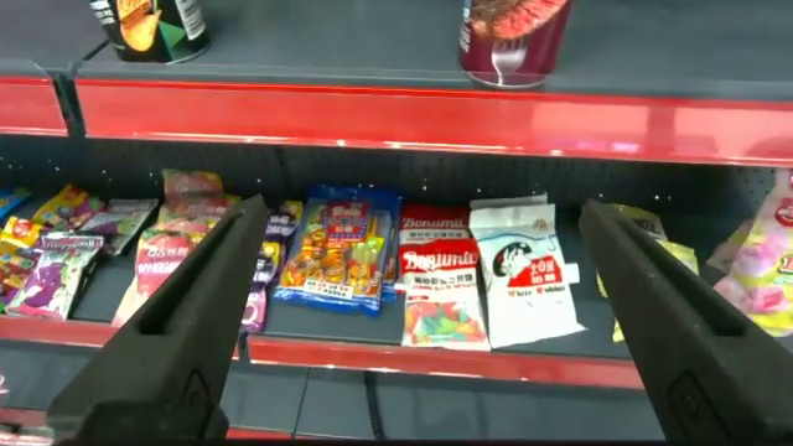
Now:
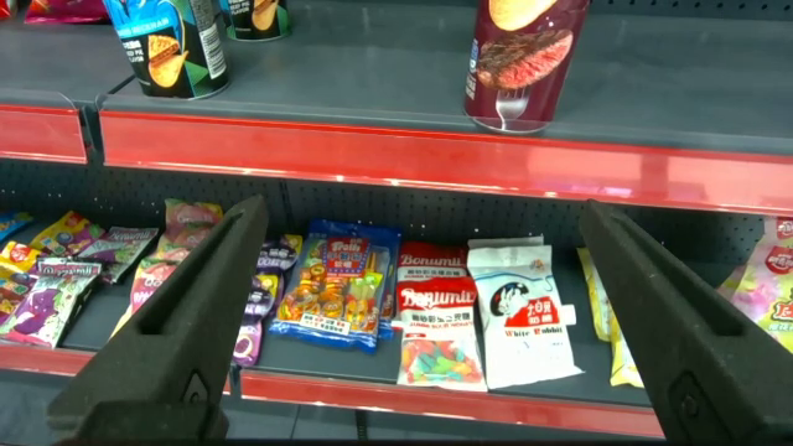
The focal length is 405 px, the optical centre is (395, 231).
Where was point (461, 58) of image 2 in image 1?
[455, 6]
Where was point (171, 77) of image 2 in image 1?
[146, 40]
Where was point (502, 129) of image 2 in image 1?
[499, 84]
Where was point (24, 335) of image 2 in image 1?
[34, 308]
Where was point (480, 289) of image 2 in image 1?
[482, 250]
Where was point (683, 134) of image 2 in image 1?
[694, 82]
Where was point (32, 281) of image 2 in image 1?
[37, 256]
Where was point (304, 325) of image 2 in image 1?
[307, 290]
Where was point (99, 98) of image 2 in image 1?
[73, 65]
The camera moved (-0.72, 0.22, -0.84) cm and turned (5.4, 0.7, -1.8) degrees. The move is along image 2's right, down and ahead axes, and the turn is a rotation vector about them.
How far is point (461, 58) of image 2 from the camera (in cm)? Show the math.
Match in image 1: (455, 6)
Lens distortion: small
With the camera's turn undone = (455, 6) rotated by (-5.4, -0.7, 1.8) degrees = (453, 56)
Parallax in x = 453 - 461 = -8 px, too small to triangulate
Depth by eye ≈ 36.8 cm
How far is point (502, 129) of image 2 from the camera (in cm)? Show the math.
Match in image 1: (499, 84)
Lens distortion: small
With the camera's turn undone = (499, 84) rotated by (-5.4, -0.7, 1.8) degrees = (495, 129)
Parallax in x = 495 - 502 = -7 px, too small to triangulate
Depth by eye ≈ 27.5 cm
